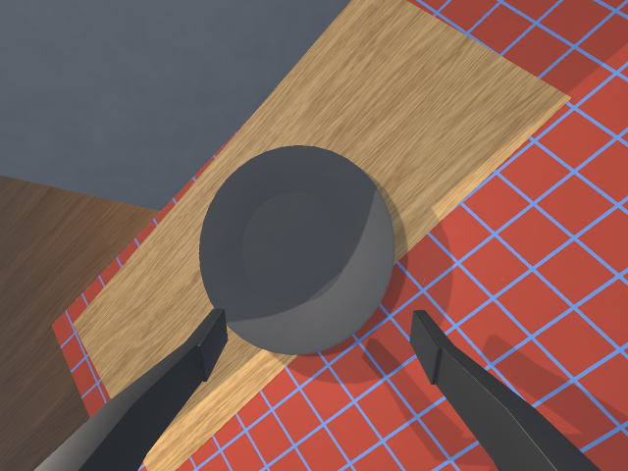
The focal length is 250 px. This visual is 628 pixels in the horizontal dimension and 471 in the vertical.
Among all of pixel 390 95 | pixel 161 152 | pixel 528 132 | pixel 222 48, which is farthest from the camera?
pixel 161 152

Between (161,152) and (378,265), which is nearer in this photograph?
(378,265)

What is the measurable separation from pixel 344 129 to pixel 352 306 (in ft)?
0.613

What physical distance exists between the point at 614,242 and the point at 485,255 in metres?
0.091

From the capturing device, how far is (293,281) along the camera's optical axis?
270mm

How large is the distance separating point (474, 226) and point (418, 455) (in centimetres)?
21.1

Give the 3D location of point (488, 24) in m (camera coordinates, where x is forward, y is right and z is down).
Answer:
(0.245, 0.169, -0.205)

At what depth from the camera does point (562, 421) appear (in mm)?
199

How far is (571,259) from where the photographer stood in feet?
0.683

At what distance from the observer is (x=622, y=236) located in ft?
0.657

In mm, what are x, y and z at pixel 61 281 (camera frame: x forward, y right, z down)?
(1293, -1294, 234)

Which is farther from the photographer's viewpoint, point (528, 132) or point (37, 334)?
point (37, 334)

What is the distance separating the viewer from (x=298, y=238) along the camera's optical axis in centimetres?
27.3

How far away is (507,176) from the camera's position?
0.745 feet

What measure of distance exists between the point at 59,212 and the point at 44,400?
94.3 centimetres

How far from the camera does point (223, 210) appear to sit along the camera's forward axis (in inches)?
11.43

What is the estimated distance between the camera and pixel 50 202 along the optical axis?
1380 millimetres
